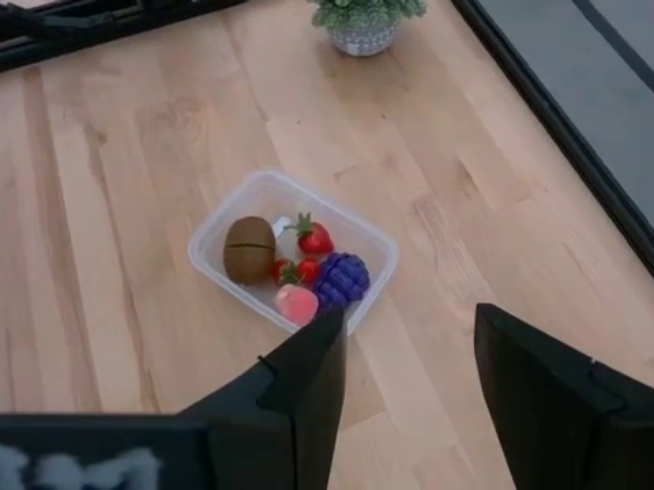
1. How far is the red toy strawberry at pixel [314, 237] from me, looking through this camera?
17.1 inches
2. What is the direct line distance between the red toy strawberry at pixel [314, 237] and the pink toy fruit at pixel [294, 302]?
3.0 inches
3. I need to know if the pink toy fruit at pixel [294, 302] is closer than 30 inches to the camera.
yep
4. The brown round toy fruit at pixel [250, 248] is less than 7.3 inches from camera, true?
nope
5. how about the surface at [126, 304], is it farther than 7 inches from the camera
yep
6. Looking at this photo, is the surface at [472, 178] farther from the camera than the surface at [436, 46]?
nope
